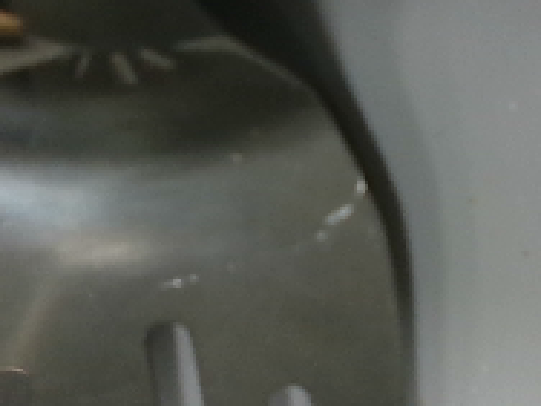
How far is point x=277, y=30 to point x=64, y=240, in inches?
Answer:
1.0
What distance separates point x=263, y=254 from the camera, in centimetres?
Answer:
7.7
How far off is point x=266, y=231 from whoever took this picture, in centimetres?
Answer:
7.7
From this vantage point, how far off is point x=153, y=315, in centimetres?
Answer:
8.0
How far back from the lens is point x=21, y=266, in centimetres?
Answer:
7.9
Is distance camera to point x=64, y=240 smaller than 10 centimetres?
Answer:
yes
